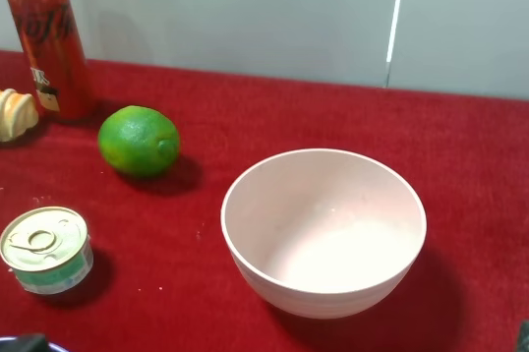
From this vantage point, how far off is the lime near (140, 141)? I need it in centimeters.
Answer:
52.7 cm
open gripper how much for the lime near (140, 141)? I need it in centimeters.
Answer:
7.3 cm
